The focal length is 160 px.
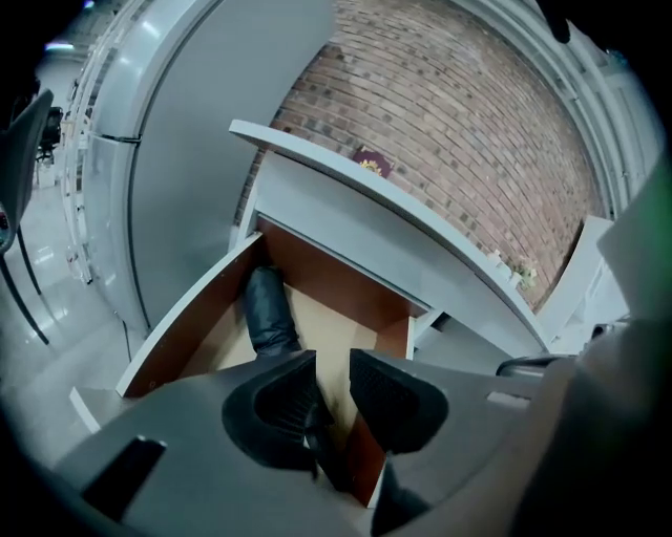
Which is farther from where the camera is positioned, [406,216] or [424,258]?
[424,258]

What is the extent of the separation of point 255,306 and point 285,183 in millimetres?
170

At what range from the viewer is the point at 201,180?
385mm

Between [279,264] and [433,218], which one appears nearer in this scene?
[433,218]

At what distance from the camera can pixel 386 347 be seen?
0.836 ft

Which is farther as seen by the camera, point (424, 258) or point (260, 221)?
point (260, 221)

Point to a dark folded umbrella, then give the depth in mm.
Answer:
(268, 314), 205 mm

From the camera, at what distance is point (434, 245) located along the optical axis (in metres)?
0.17

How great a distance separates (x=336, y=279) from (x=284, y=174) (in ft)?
0.53

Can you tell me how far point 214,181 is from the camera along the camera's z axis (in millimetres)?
445

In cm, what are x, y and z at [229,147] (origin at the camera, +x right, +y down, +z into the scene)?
(-36.5, -42.9, 40.7)

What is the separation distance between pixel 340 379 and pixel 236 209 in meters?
0.82

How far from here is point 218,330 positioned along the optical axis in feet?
0.70

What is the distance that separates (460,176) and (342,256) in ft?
2.55

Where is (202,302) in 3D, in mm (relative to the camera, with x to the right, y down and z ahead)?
(-164, 40, 161)

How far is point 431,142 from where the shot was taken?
51.3cm

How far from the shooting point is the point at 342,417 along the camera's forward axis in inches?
7.94

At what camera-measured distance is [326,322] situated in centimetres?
29.2
